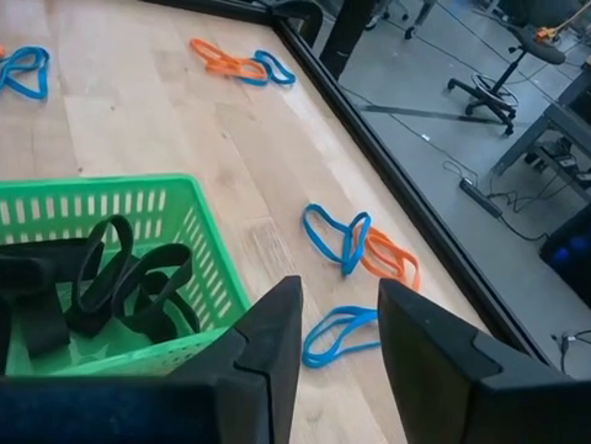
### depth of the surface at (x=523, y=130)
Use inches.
approx. 123.2 inches

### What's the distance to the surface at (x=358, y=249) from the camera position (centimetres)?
approx. 33.1 centimetres

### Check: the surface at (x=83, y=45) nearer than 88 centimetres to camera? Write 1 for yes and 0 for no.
1

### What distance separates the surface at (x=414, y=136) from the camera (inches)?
approx. 96.8 inches

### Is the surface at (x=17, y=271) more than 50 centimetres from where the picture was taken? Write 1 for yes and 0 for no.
0

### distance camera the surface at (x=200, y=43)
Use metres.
approx. 0.484 metres

